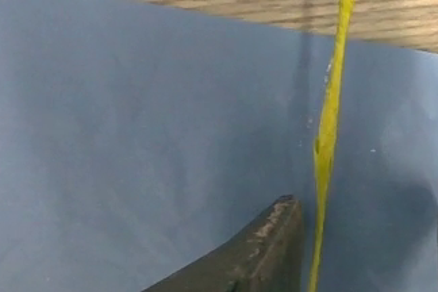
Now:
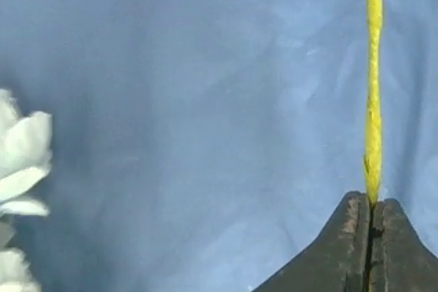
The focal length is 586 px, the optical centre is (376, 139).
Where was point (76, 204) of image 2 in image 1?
out of view
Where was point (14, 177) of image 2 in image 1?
out of view
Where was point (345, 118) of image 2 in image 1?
out of view
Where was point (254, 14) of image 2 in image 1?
out of view
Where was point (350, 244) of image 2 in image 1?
on the gripper
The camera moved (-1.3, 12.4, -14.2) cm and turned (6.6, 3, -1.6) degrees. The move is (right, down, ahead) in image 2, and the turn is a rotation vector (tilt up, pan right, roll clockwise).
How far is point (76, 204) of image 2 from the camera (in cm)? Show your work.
Same point in image 1: out of view, so can't triangulate
Estimated depth ≈ 24.9 cm
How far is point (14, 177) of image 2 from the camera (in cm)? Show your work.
Same point in image 1: out of view, so can't triangulate
Estimated depth ≈ 20.4 cm
